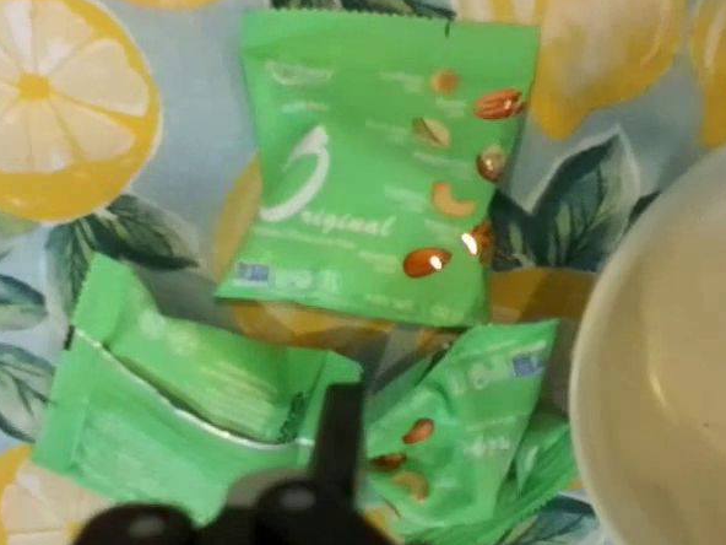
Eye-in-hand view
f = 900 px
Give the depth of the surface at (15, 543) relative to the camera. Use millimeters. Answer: 332
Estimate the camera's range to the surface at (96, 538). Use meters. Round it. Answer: 0.11
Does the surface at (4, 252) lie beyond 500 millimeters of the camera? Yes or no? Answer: No.
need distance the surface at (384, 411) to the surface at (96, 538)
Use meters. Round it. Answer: 0.17
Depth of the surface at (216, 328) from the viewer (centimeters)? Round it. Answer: 30
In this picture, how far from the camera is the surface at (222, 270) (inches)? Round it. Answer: 12
